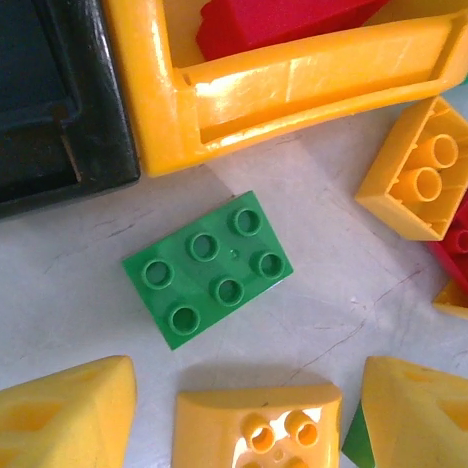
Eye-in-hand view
Would panning the wrist camera slightly right bring the yellow bin at (312,78) nearer the image centre? Yes
Swinging the camera left or right would put the yellow bin at (312,78) farther from the centre of view. Which is it? Left
If x-coordinates increased from the right edge toward the left edge, would the green brick at (207,269) have a lower x-coordinate than the red brick at (282,12)? No
